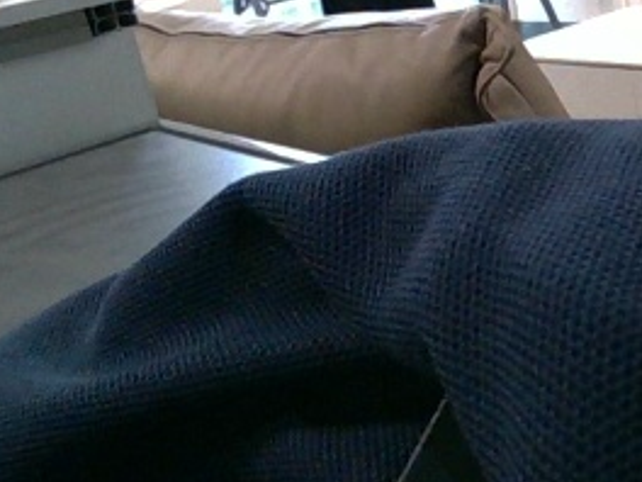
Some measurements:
1. So how far away from us is the surface at (x=548, y=191) in this picture? A rough figure will do. Reply in plain English.
Relative to the camera, the surface at (x=548, y=191) sits at a depth of 8cm.
2. So how far away from us is the surface at (x=480, y=439) in this picture? A rough figure will do. Reply in plain English.
Relative to the camera, the surface at (x=480, y=439) sits at a depth of 7cm.
3. So how far away from us is the surface at (x=285, y=337) in this picture? A rough figure will do. Reply in plain English.
Relative to the camera, the surface at (x=285, y=337) sits at a depth of 10cm.
4. So how far away from us is the surface at (x=324, y=186) in this picture? A rough figure will do. Reply in plain English.
Relative to the camera, the surface at (x=324, y=186) sits at a depth of 10cm.
5. So how far away from us is the surface at (x=1, y=402) in this picture? A rough figure will do. Reply in plain English.
Relative to the camera, the surface at (x=1, y=402) sits at a depth of 11cm.
6. So how far away from us is the surface at (x=463, y=417) in this picture? A rough figure will do. Reply in plain English.
Relative to the camera, the surface at (x=463, y=417) sits at a depth of 7cm.
